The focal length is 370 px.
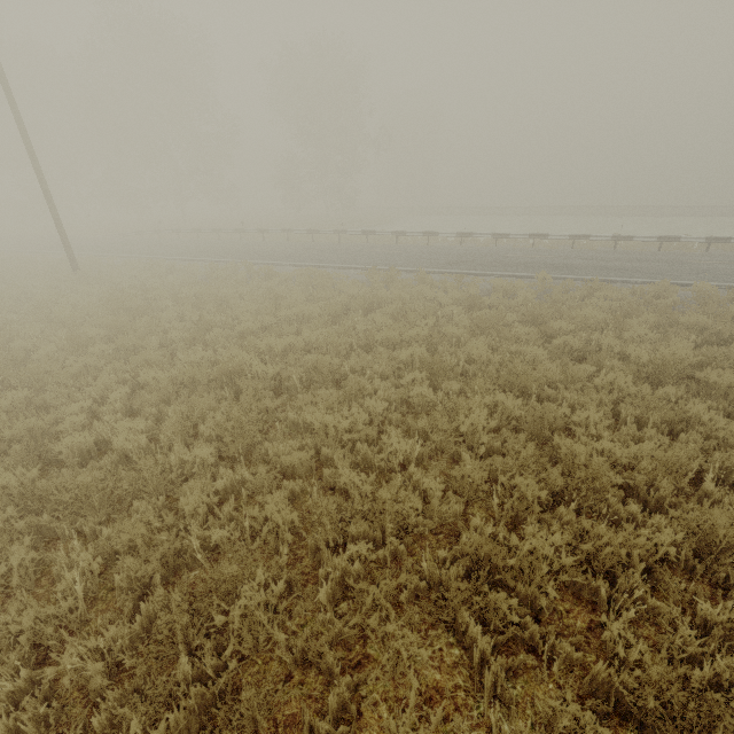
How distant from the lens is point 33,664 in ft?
10.4

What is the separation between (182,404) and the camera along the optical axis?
20.9 ft

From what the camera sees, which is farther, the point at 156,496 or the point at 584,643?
the point at 156,496

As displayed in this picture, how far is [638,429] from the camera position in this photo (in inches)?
235

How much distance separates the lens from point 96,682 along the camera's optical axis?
2.83 m

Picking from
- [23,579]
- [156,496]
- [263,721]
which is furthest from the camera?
[156,496]

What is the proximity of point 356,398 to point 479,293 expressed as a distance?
8.29m

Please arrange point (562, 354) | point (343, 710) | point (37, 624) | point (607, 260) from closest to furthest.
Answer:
point (343, 710) < point (37, 624) < point (562, 354) < point (607, 260)

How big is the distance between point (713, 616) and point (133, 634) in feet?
16.4

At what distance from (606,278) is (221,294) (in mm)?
14273

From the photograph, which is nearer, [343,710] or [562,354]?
[343,710]

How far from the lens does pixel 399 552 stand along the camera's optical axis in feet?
13.0

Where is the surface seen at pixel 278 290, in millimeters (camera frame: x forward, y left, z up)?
(12523, 3033, 2603)

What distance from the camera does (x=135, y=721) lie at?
7.93ft

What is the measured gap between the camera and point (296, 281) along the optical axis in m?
14.7

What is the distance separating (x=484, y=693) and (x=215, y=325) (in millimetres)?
9196

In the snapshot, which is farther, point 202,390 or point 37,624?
point 202,390

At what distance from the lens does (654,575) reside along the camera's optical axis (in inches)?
142

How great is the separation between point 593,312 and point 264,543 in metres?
9.36

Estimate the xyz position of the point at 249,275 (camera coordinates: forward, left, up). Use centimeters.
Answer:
(1636, 524, 406)

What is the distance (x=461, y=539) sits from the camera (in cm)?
379
